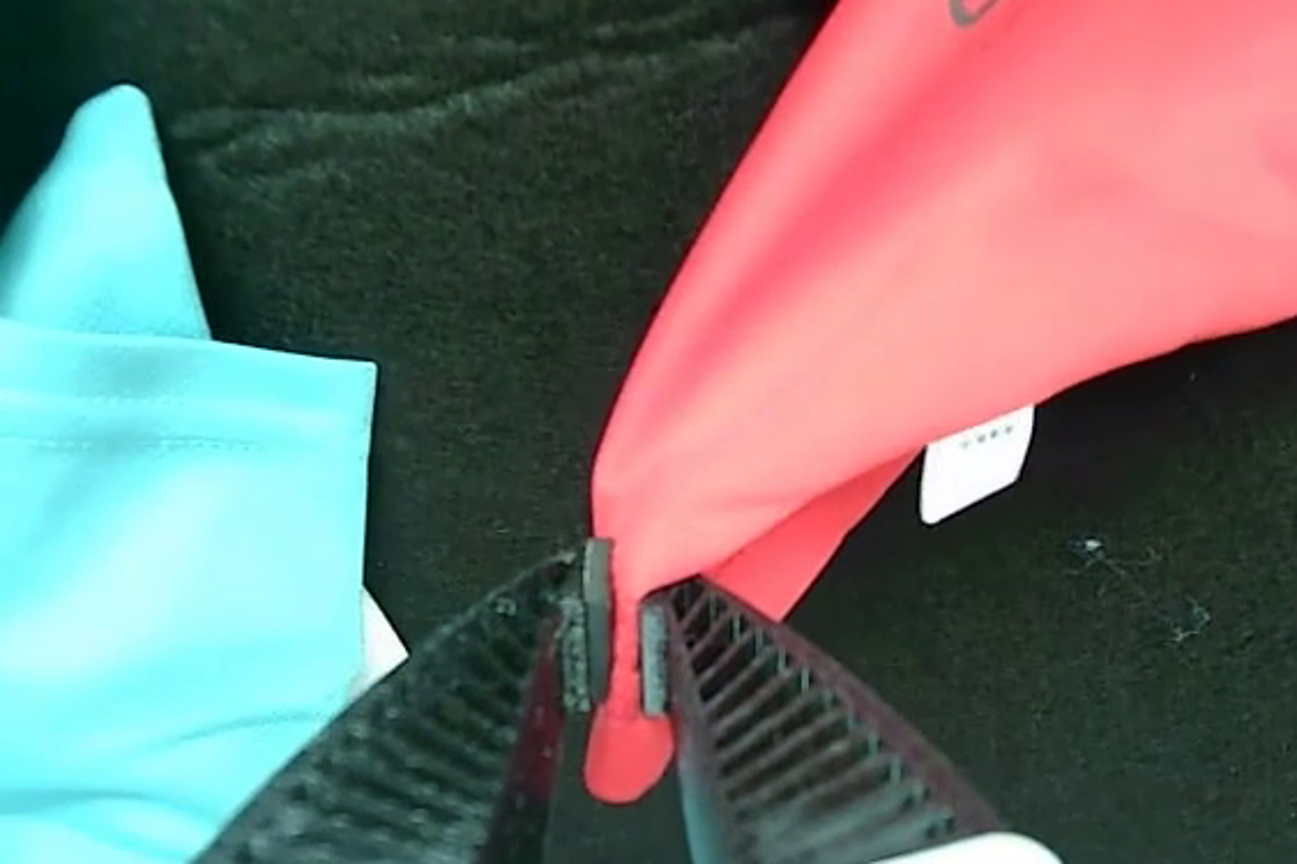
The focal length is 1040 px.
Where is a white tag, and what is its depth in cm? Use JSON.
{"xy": [980, 461], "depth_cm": 19.5}
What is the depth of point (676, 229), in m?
0.18
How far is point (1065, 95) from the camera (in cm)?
14.1
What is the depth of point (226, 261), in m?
0.18
